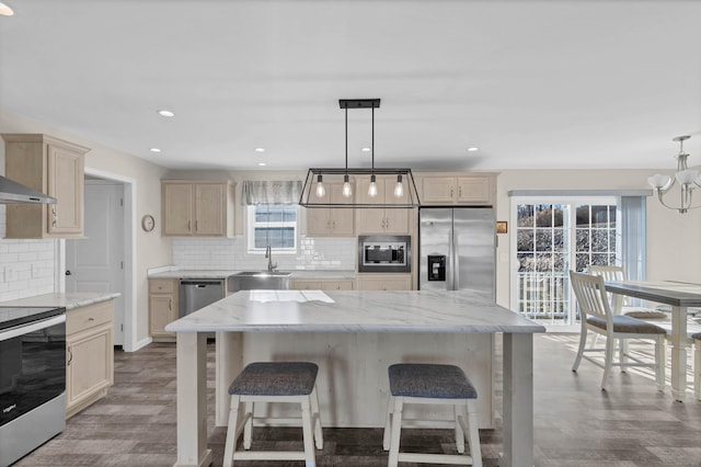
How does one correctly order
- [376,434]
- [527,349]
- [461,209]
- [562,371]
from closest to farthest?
[527,349] → [376,434] → [562,371] → [461,209]

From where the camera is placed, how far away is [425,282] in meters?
4.98

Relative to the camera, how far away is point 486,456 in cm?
238

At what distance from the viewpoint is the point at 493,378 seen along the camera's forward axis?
105 inches

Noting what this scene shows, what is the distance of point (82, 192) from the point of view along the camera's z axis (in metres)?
3.36

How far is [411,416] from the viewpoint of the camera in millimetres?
2670

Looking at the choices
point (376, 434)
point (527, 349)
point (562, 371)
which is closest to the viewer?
point (527, 349)

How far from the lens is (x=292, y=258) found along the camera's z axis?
5691mm

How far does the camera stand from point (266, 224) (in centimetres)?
577

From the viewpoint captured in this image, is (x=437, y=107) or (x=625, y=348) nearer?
(x=437, y=107)

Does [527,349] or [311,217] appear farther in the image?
[311,217]

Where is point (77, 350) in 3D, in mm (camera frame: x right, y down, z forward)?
(-2004, 855, 2922)

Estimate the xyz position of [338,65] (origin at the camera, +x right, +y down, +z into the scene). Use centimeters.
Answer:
(-6, -93, 221)

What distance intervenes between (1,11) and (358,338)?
2.45 m

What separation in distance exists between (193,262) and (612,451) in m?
5.12

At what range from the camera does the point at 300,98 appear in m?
2.73

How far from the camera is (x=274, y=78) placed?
240cm

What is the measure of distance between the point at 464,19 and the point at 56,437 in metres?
3.45

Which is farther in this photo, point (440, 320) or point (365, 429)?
point (365, 429)

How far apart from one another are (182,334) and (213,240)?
3710 mm

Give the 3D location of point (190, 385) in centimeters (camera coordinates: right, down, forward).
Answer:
(-87, 82, 215)

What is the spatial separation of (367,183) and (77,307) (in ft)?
11.1

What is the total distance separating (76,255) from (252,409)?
354cm
